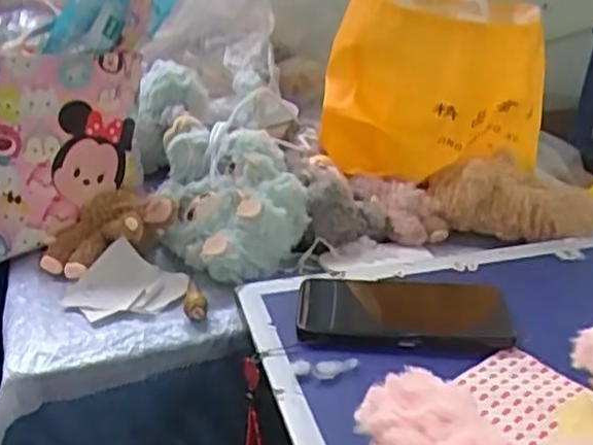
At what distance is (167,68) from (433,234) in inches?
14.27

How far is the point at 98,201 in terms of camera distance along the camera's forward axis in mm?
696

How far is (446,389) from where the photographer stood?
16.28 inches

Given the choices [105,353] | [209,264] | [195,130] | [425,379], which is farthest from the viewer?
[195,130]

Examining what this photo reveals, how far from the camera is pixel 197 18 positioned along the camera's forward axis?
35.10 inches

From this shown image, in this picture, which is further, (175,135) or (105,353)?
(175,135)

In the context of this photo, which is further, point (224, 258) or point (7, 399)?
point (224, 258)

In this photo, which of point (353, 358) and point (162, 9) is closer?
point (353, 358)

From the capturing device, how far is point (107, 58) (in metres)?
0.671

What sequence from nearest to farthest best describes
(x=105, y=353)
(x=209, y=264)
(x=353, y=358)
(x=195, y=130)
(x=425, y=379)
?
(x=425, y=379), (x=353, y=358), (x=105, y=353), (x=209, y=264), (x=195, y=130)

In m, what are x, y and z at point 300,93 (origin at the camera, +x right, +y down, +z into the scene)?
(0.005, -0.193, 1.073)

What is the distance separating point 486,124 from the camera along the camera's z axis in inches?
30.96

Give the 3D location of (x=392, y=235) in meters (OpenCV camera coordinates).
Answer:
(0.098, 0.013, 0.738)

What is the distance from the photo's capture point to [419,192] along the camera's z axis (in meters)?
0.756

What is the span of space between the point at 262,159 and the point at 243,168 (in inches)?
0.85

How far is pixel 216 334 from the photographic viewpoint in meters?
0.605

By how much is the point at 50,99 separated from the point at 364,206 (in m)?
0.324

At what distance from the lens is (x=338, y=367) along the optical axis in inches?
20.36

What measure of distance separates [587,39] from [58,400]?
1.908 metres

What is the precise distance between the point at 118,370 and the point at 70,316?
75mm

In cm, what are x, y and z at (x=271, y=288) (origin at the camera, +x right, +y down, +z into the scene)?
(-2.2, 5.7, 61.2)

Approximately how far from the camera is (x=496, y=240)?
73.1cm

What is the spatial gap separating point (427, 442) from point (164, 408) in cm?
29.0
